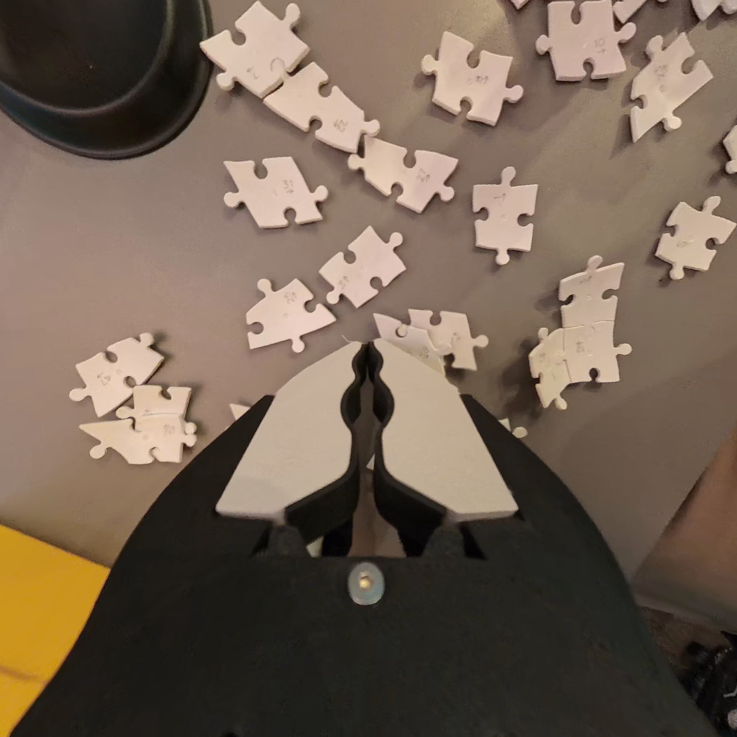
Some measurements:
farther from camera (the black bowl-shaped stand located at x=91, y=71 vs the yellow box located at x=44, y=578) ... yellow box
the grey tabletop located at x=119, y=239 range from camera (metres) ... 0.131
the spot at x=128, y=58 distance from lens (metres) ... 0.109
